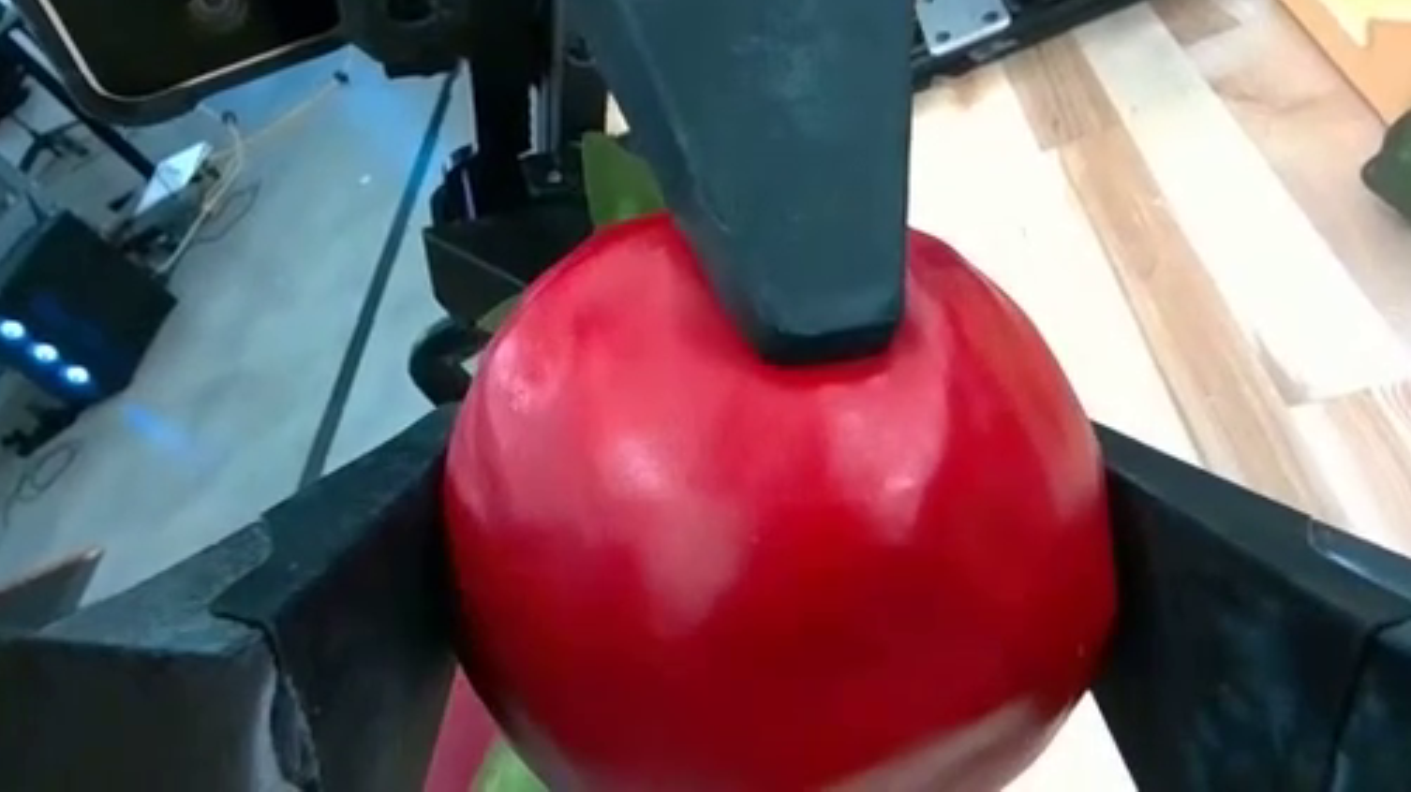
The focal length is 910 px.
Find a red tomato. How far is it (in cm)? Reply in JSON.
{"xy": [785, 554], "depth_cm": 6.7}
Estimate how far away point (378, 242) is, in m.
2.758
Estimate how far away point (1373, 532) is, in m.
0.297
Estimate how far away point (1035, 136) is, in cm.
49.9
